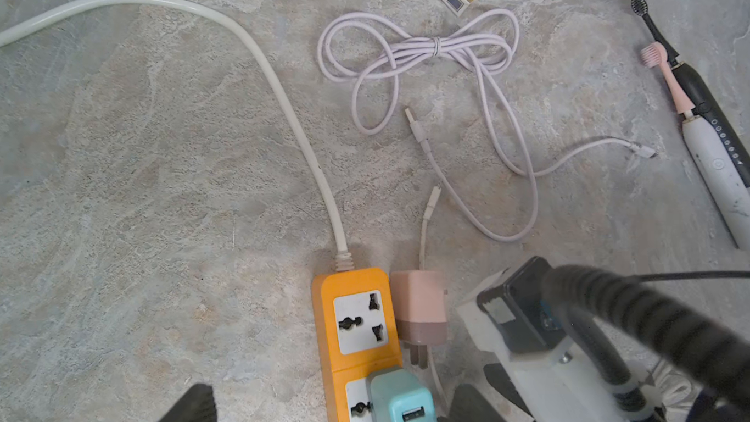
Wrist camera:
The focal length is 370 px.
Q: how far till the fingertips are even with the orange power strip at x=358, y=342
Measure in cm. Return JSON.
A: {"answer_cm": 10.8}
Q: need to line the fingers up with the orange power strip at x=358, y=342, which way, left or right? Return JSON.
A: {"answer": "right"}
